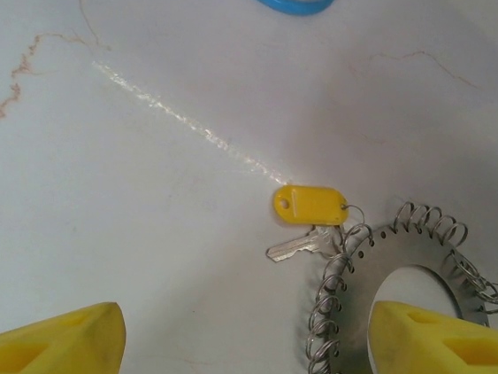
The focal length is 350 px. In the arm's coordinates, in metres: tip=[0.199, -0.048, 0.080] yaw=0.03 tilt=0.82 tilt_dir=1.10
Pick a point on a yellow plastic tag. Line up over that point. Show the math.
Yellow plastic tag: pixel (309, 206)
Spot straight below the gripper: (175, 305)
Error right in the image ≈ 0.072 m
Error up in the image ≈ 0.049 m
Image right, in the arm's axes = (cos(yaw), sin(yaw)) = (cos(0.03), sin(0.03)) = (1.000, 0.030)
Image up, in the arm's axes = (-sin(yaw), cos(yaw)) = (-0.030, 1.000)
Move = error right × image right + error up × image up = 0.072 × (1.000, 0.030) + 0.049 × (-0.030, 1.000) = (0.071, 0.051) m
Target = tip + move = (0.199, -0.048) + (0.071, 0.051) = (0.270, 0.003) m
Length of the move = √(0.071² + 0.051²) = 0.087 m
Already lined up (within 0.02 m)? 0.087 ≥ 0.02, so no
